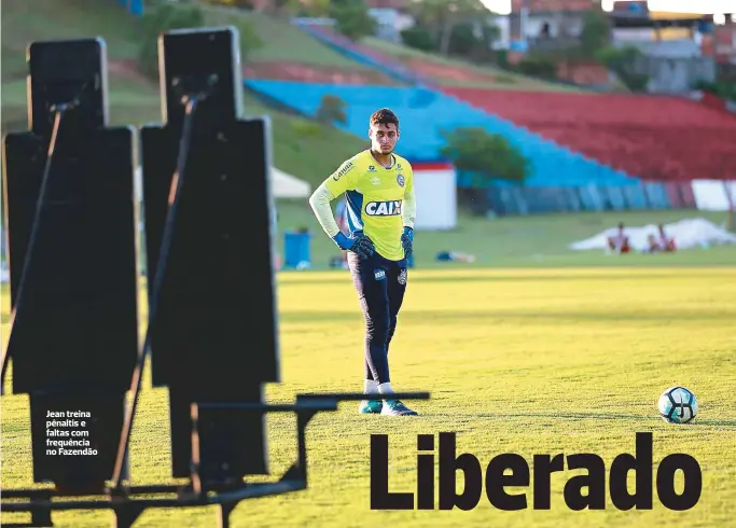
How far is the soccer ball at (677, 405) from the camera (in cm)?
1103.1
